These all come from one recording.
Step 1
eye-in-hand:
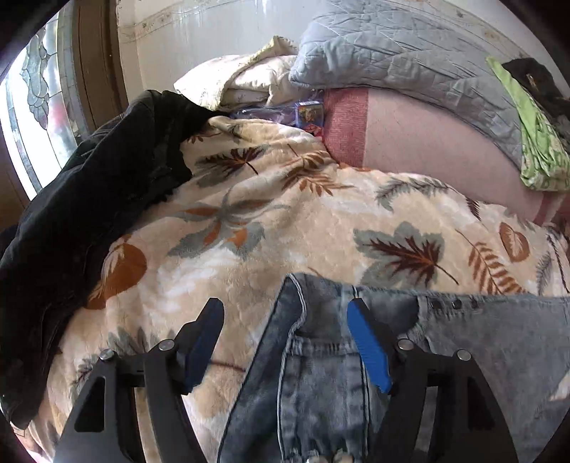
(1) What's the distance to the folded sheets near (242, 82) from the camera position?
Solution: 37.4 cm
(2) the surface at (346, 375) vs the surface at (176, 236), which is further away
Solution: The surface at (176, 236)
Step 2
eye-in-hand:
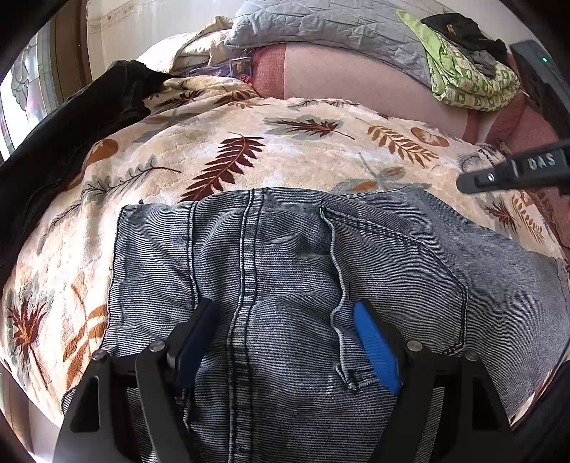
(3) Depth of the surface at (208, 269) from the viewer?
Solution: 11.1 cm
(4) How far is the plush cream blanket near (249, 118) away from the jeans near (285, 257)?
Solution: 34.4 cm
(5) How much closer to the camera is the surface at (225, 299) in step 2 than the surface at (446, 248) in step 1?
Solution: 15.1 cm
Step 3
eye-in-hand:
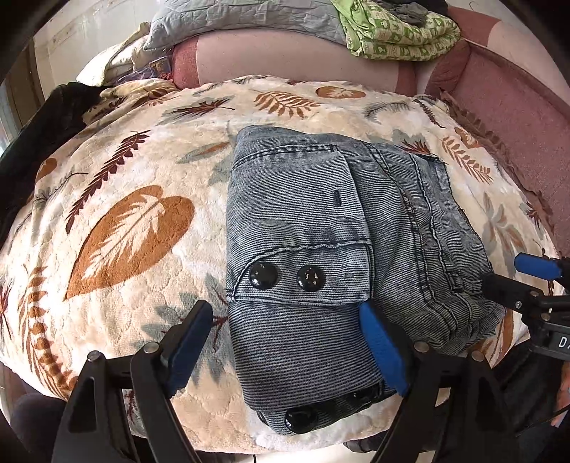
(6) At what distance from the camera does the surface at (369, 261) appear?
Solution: 10.8 cm
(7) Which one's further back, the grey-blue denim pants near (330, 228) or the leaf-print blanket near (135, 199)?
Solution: The leaf-print blanket
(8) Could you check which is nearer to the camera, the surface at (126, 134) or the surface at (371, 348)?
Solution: The surface at (371, 348)
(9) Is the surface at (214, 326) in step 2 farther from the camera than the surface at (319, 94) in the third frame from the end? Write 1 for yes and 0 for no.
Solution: 0
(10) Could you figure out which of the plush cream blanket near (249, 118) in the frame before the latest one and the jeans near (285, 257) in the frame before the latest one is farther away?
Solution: The plush cream blanket
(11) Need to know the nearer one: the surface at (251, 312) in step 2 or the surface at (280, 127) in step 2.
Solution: The surface at (251, 312) in step 2
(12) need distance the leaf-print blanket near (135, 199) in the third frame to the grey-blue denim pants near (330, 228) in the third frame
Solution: 20.5 cm
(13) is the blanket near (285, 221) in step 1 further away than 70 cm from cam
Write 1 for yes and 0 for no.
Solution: 0
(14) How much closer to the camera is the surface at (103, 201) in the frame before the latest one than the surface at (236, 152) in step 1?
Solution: 19.5 cm
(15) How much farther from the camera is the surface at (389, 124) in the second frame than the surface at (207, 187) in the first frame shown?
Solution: 5.3 cm
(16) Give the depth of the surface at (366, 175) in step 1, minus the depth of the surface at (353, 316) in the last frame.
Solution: 29.6 cm
